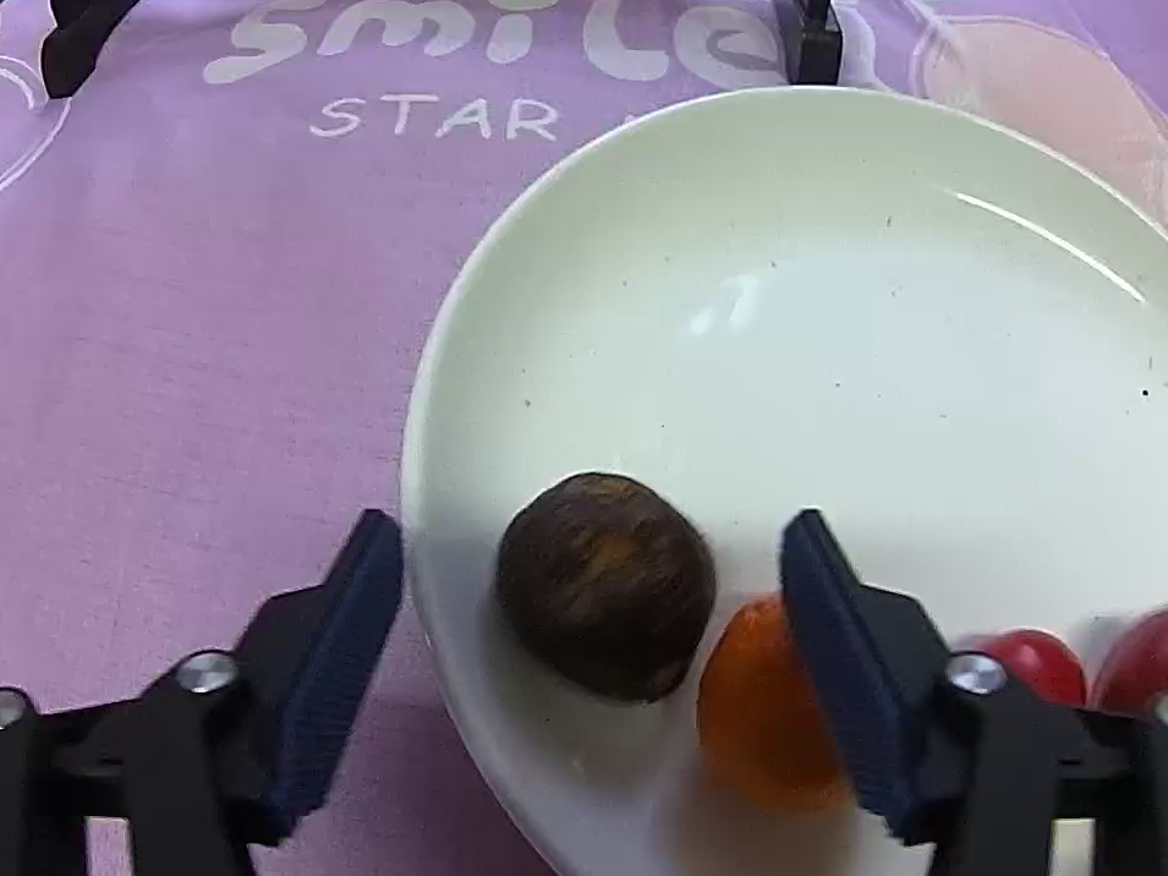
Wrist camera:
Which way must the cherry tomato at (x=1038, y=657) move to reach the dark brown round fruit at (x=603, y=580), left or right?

left

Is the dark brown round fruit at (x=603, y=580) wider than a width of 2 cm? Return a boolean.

true

